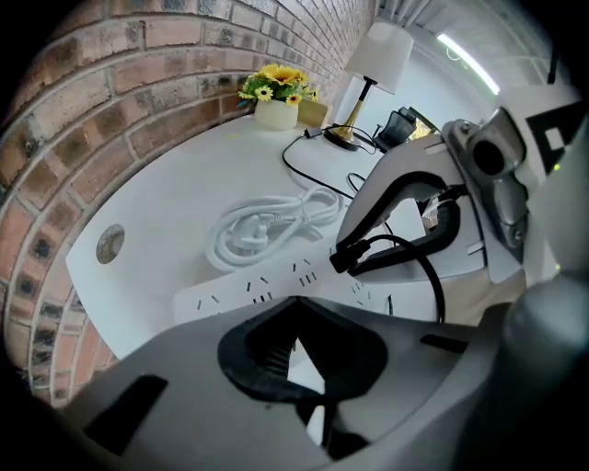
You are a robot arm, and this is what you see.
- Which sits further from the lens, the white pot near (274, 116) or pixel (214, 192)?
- the white pot near (274, 116)
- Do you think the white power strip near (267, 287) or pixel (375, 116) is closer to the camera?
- the white power strip near (267, 287)
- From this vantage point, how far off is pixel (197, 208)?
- 6.3 in
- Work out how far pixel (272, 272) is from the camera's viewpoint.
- 4.6 in
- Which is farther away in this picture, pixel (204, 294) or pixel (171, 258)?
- pixel (171, 258)
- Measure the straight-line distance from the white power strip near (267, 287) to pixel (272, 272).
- 0.5 in
